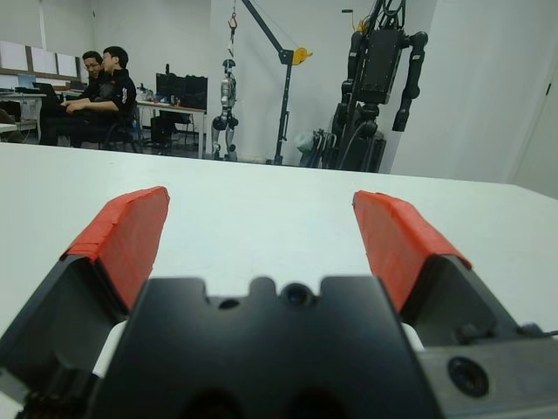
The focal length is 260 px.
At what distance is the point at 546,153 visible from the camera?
191.4 cm

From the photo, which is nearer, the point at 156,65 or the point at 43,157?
the point at 43,157

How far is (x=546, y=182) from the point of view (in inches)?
74.75

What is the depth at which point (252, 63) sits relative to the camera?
8.485 ft

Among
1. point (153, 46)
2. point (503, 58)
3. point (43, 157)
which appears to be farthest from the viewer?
point (153, 46)

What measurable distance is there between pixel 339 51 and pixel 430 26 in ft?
3.008

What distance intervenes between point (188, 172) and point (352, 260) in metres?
0.405

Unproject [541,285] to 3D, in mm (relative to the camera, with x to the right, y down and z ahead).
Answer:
(325, 77, 294)

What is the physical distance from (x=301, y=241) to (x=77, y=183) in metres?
0.346

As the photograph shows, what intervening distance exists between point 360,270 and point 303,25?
118.04 inches

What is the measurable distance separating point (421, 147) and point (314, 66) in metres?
1.336

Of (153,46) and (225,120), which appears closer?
(225,120)

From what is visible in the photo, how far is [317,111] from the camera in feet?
9.217

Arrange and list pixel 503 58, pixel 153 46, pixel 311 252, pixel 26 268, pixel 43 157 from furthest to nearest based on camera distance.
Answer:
pixel 153 46 > pixel 503 58 > pixel 43 157 > pixel 311 252 > pixel 26 268

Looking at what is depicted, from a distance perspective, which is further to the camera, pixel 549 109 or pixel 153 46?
pixel 153 46

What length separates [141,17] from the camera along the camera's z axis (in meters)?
3.535

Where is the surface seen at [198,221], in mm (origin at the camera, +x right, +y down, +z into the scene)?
(-81, 2, 330)

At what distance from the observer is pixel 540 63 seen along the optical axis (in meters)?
1.846

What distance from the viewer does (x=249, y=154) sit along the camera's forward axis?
2892 mm

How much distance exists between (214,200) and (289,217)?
0.403ft

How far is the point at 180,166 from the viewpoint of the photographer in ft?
1.976

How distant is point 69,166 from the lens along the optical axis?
475mm

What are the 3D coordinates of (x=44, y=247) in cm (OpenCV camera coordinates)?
(-19.3, 2.4, 22.9)
